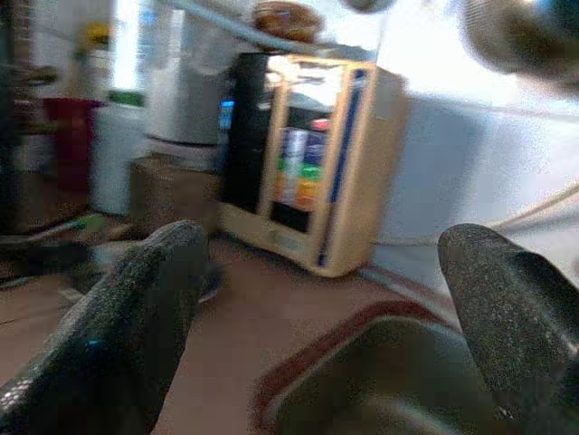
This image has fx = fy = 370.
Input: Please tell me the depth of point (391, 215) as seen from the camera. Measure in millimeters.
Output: The depth is 588 mm.
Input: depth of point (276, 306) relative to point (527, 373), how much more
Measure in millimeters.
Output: Around 362 mm, I think.
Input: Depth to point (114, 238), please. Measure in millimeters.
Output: 480 mm, roughly.
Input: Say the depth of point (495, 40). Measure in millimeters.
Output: I'd say 458 mm.
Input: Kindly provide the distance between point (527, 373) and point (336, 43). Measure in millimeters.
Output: Just about 656 mm.
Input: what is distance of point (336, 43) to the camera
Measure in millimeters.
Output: Approximately 634 mm.
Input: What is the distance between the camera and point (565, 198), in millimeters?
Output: Maybe 445 mm.
